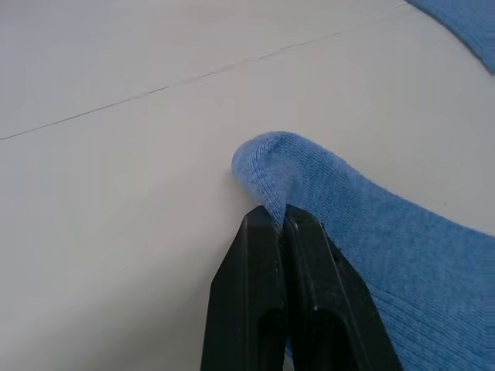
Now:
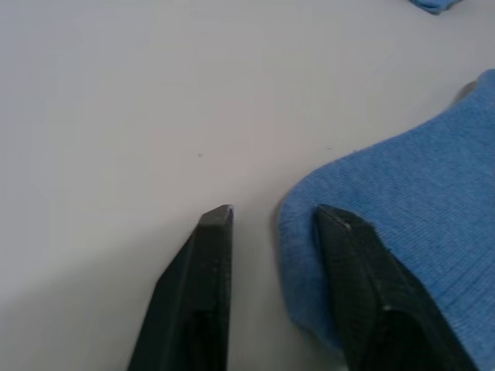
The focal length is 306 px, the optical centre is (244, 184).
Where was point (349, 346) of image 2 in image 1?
on the gripper
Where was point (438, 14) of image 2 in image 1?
out of view
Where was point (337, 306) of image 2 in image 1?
on the gripper
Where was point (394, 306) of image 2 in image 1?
on the gripper
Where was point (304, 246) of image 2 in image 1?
moved
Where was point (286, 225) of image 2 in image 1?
moved
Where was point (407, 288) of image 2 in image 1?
on the gripper
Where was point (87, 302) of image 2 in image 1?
out of view
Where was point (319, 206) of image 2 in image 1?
on the gripper
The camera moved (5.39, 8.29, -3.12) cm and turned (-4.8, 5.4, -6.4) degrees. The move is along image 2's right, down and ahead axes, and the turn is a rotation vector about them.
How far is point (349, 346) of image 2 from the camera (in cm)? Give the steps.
Match in image 1: it moves with the camera, so can't triangulate
Depth ≈ 6.8 cm
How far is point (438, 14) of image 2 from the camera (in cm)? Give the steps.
Match in image 1: out of view, so can't triangulate
Depth ≈ 24.0 cm
